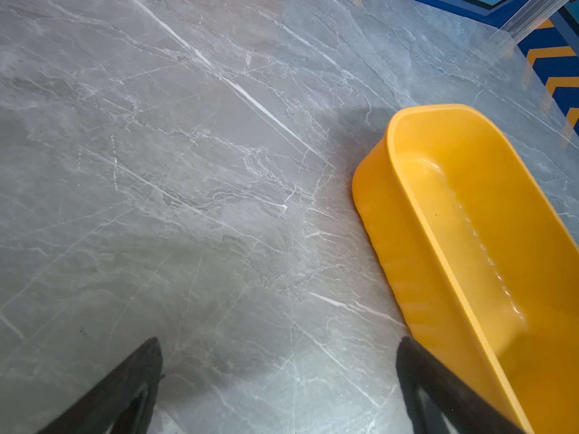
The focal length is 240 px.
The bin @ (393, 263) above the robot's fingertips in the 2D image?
Yes.
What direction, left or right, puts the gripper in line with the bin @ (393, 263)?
That's right.
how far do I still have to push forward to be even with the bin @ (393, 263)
Roughly 0.093m ahead of the tips.
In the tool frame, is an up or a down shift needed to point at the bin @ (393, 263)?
You'd move down.
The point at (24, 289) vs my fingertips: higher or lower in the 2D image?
The point at (24, 289) is higher in the 2D image.
